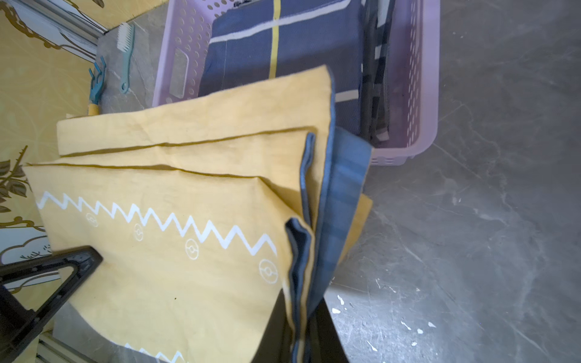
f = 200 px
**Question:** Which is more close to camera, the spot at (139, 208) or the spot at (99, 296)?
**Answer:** The spot at (139, 208).

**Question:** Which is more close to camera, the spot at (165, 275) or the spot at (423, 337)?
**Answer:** The spot at (165, 275).

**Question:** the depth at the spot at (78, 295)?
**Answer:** About 7.5 inches.

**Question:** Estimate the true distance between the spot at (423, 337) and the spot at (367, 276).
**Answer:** About 2.8 inches.

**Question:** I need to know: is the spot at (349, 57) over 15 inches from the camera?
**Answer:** No.

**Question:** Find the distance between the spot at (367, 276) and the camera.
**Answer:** About 9.2 inches.

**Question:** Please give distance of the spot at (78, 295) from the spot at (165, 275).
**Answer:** About 4.4 inches.

